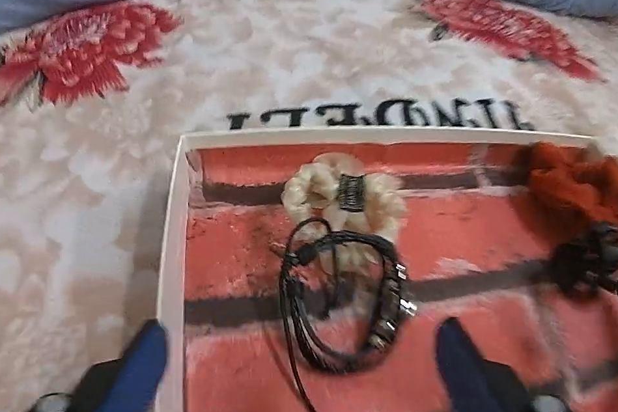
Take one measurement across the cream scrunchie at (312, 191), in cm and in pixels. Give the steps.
Real size ≈ 6.7 cm
Edges: (286, 183), (405, 204)
Size in pixels = √((405 - 286)² + (204 - 183)²) = 121 px
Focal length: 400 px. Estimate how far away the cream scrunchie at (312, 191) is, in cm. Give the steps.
Depth = focal length · real size / size in pixels = 400 · 6.7 / 121 = 22.1 cm
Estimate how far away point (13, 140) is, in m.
0.286
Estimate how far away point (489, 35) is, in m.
0.450
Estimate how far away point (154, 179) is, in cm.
26.1
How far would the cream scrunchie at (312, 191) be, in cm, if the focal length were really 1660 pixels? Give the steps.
Depth = focal length · real size / size in pixels = 1660 · 6.7 / 121 = 91.9 cm
